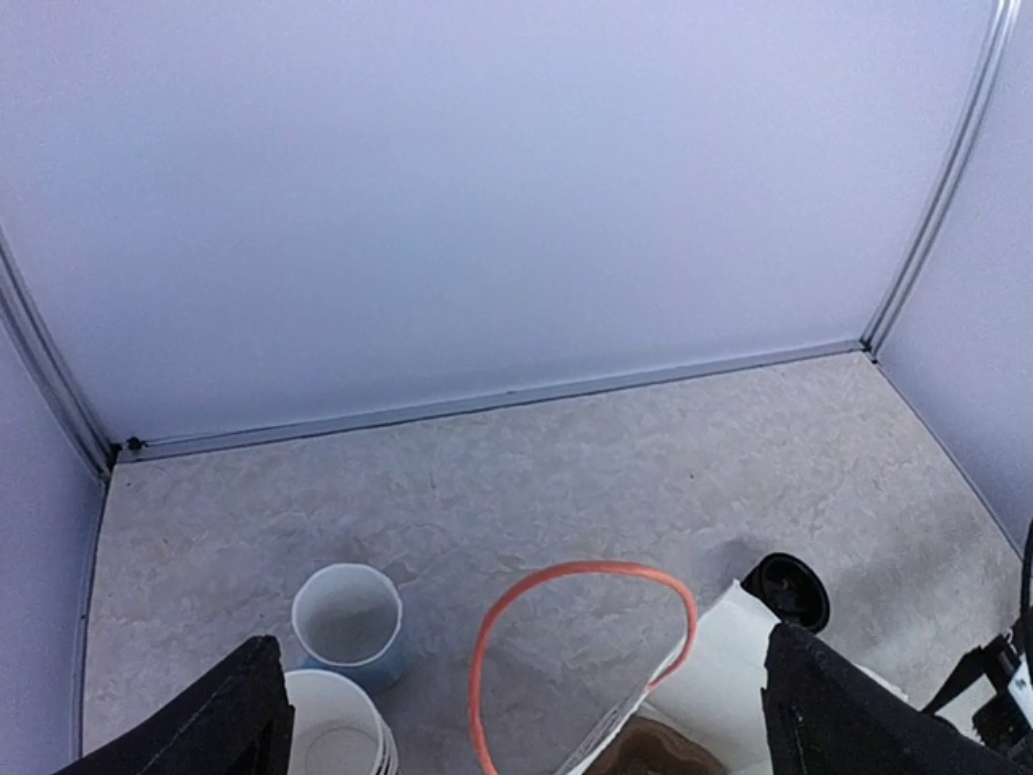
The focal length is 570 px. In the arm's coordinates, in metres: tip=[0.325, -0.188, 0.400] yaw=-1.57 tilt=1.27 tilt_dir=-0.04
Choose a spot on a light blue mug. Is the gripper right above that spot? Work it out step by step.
Light blue mug: at (347, 622)
Going straight down, the gripper lands: below the picture
Error right in the picture ~ -0.108 m
Error up in the picture ~ 0.147 m
Picture right, in the arm's axes = (cos(yaw), sin(yaw)) = (cos(-1.57), sin(-1.57)) = (0.001, -1.000)
Picture up, in the arm's axes = (-sin(yaw), cos(yaw)) = (1.000, 0.001)
Move = error right * picture right + error up * picture up = -0.108 * (0.001, -1.000) + 0.147 * (1.000, 0.001) = (0.147, 0.108) m
New position = tip + move = (0.325, -0.188) + (0.147, 0.108) = (0.472, -0.080) m
Length of the move = sqrt(0.147**2 + 0.108**2) = 0.182 m
Lined up (within 0.02 m)? 0.182 >= 0.02, so no
